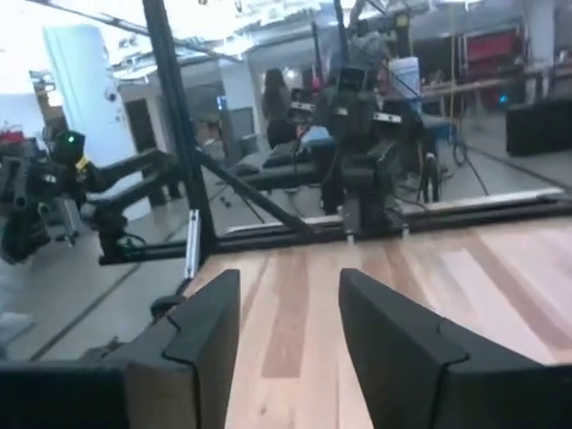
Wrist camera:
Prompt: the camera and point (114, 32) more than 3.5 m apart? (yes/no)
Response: yes

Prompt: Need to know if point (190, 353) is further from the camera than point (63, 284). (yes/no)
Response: no

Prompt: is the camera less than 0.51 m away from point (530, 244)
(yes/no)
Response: no

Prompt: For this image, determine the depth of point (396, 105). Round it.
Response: 0.6 m

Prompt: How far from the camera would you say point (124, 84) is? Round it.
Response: 4.8 m

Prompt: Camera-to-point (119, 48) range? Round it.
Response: 4.7 m

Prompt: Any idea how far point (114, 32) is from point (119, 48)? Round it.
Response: 0.2 m

